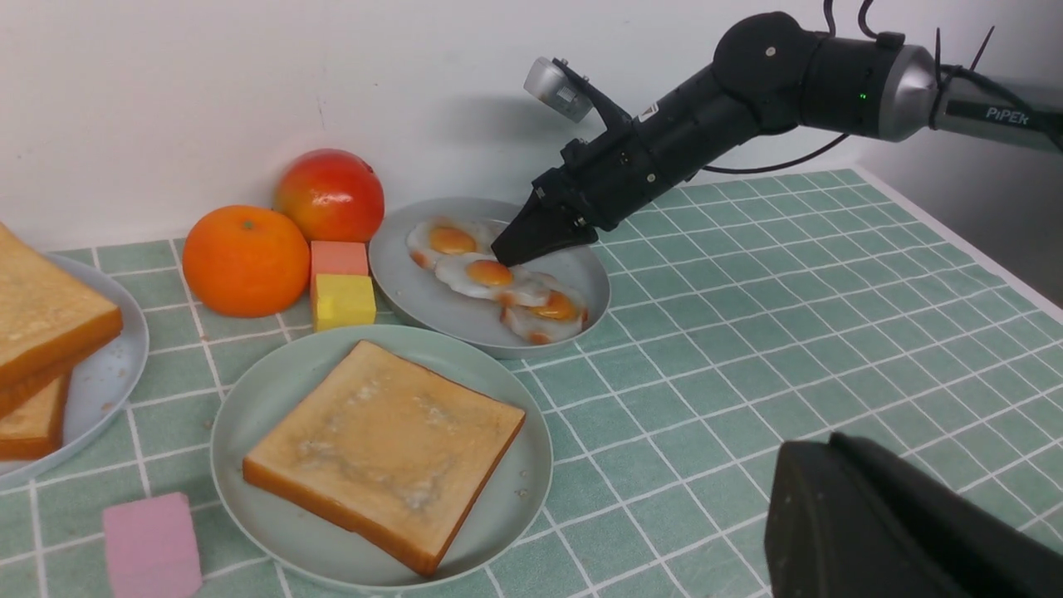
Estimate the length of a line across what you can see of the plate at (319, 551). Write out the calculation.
Actual size ≈ 19.4 cm
Edges: (212, 472), (551, 444)
Apparent size = √((551 - 212)² + (472 - 444)²) = 340 px
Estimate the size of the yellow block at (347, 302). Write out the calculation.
Actual size ≈ 3.8 cm
Edges: (315, 302), (374, 302)
Apparent size = 374 - 315 = 59 px
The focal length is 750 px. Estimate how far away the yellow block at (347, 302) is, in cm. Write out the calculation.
Distance = focal length × actual size / apparent size = 750 × 3.8 / 59 = 48.3 cm
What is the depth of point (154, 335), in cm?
46.6
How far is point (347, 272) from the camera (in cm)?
50.5
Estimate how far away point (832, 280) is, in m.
0.76
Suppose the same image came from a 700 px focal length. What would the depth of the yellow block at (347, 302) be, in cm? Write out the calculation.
Distance = focal length × actual size / apparent size = 700 × 3.8 / 59 = 45.1 cm
